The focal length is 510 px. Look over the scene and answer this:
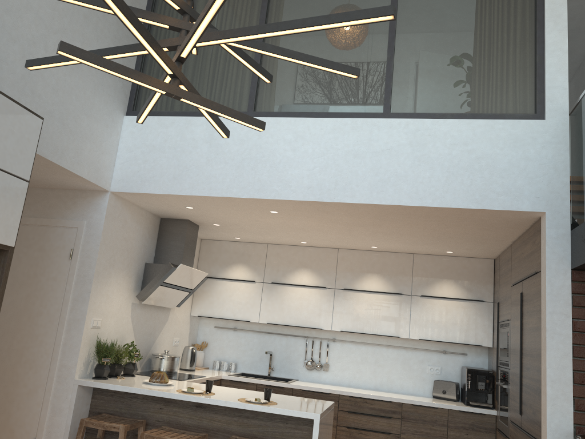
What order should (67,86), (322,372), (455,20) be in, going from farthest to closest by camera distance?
1. (322,372)
2. (455,20)
3. (67,86)

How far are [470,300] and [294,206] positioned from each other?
100.0 inches

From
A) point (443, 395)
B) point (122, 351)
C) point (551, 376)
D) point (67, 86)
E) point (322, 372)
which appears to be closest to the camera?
point (551, 376)

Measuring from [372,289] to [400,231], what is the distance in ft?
4.11

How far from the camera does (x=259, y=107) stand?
169 inches

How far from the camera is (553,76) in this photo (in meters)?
3.79

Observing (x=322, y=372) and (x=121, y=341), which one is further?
(x=322, y=372)

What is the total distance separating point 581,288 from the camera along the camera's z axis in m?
3.42

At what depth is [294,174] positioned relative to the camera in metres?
4.04

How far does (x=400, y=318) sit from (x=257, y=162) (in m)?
2.61

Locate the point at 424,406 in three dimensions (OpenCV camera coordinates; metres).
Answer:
(1.33, 1.88, 5.10)

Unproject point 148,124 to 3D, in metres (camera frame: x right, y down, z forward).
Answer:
(-1.26, -0.83, 4.43)

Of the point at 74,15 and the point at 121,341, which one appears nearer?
the point at 74,15

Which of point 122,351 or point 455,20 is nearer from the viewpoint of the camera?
point 455,20

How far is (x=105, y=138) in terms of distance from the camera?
4.25 m

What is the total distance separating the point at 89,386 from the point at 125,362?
0.62 meters

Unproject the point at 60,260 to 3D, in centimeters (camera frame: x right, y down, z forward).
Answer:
(-197, 35, 429)

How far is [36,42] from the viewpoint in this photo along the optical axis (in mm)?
3421

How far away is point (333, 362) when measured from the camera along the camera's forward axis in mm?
5960

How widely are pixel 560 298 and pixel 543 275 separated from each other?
0.20m

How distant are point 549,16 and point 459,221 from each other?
172 centimetres

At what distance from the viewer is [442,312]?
5.54m

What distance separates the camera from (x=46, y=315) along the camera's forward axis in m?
4.20
